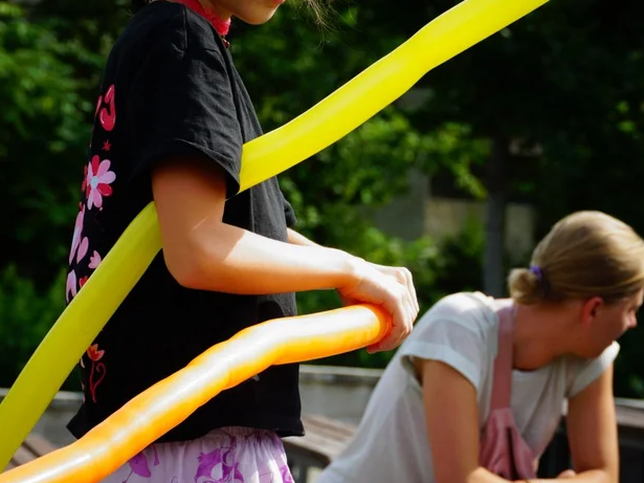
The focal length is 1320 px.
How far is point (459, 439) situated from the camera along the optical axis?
331 centimetres

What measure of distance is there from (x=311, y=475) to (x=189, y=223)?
6.12 m

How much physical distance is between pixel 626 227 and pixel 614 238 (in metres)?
0.16

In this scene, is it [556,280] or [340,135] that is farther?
[556,280]

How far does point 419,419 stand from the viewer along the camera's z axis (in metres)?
3.52

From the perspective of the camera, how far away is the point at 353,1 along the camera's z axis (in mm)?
8166

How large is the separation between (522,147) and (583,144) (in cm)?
48

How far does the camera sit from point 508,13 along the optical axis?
6.65 feet

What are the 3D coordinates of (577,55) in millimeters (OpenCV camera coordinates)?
(1541, -1125, 8010)

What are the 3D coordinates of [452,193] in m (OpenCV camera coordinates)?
(1.83, -0.68, 18.58)

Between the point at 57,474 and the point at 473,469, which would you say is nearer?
the point at 57,474

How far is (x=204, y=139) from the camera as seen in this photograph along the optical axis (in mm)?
1687

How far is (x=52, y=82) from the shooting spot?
32.1ft

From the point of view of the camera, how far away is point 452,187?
18.5 m

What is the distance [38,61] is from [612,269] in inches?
283

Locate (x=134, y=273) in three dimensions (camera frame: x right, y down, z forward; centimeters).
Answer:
(-25, 4, 175)

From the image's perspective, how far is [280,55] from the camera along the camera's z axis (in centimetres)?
1013

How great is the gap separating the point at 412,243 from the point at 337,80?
16.2ft

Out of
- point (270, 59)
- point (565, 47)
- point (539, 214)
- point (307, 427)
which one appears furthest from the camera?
point (539, 214)

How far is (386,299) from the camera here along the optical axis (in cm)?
188

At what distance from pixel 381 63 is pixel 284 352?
0.50 m

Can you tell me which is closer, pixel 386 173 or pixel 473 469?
pixel 473 469

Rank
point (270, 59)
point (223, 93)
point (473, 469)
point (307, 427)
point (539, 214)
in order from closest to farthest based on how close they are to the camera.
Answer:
point (223, 93) < point (473, 469) < point (307, 427) < point (270, 59) < point (539, 214)
